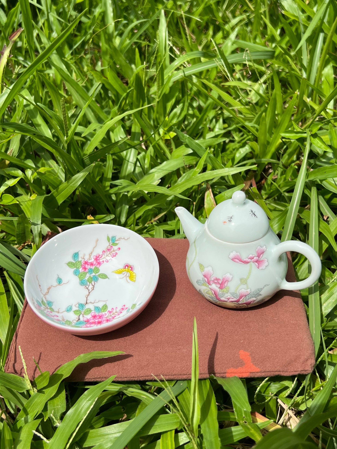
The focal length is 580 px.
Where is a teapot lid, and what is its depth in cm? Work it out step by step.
Position in the image: (238, 220)
Endpoints: (207, 220), (268, 221)
Size in the image = √((268 - 207)² + (221 - 220)²) = 61 px
True size ≈ 5.1 cm
Depth = focal length · true size / size in the image = 580 · 5.1 / 61 = 48.5 cm
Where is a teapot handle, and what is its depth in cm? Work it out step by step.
Position in the image: (308, 256)
Endpoints: (291, 240), (308, 286)
Size in the image = √((308 - 291)² + (286 - 240)²) = 49 px
True size ≈ 4.2 cm
Depth = focal length · true size / size in the image = 580 · 4.2 / 49 = 49.7 cm
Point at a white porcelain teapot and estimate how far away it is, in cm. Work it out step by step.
Position in the image: (240, 255)
Endpoints: (175, 211), (310, 285)
Size in the image = √((310 - 175)² + (285 - 211)²) = 154 px
True size ≈ 13.2 cm
Depth = focal length · true size / size in the image = 580 · 13.2 / 154 = 49.7 cm
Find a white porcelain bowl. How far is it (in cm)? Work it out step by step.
Position in the image: (91, 279)
Endpoints: (26, 295), (157, 262)
Size in the image = √((157 - 26)² + (295 - 262)²) = 135 px
True size ≈ 13.4 cm
Depth = focal length · true size / size in the image = 580 · 13.4 / 135 = 57.6 cm
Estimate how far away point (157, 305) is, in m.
0.551
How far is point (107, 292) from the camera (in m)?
0.577
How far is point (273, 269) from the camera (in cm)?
50.3
